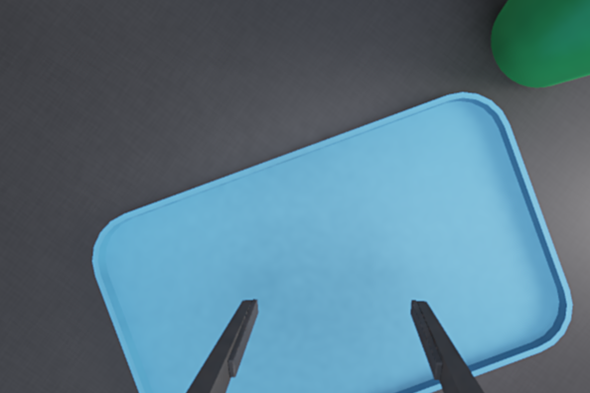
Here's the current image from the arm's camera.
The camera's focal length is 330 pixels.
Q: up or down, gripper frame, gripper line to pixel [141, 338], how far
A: 0.055 m down
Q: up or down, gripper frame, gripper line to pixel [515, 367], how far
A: 0.077 m down
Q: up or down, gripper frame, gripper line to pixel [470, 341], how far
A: 0.058 m down
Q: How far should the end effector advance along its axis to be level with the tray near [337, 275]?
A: 0.056 m
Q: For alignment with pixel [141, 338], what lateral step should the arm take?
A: 0.126 m to the left
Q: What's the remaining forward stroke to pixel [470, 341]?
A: 0.046 m
